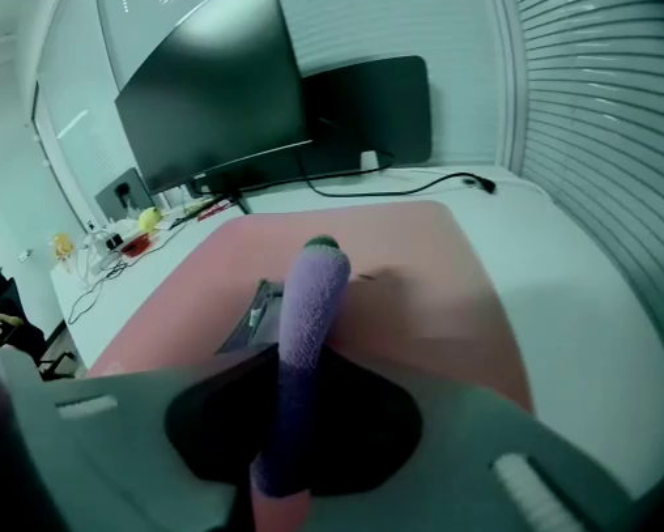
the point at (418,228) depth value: 11 inches
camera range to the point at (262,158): 14 inches
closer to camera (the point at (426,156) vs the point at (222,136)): The point at (222,136)
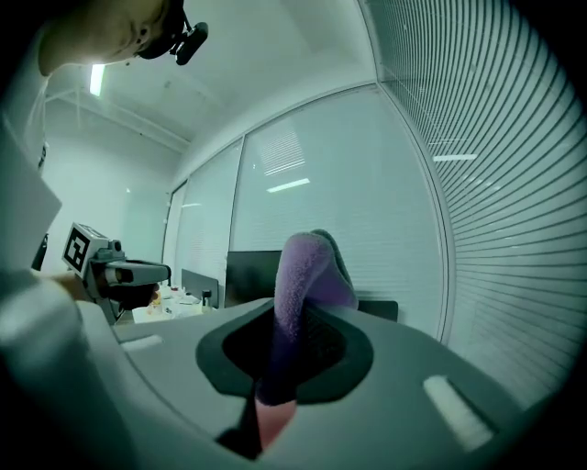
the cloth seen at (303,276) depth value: 4 inches
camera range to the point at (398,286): 20 inches
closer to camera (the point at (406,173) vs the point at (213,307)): The point at (406,173)
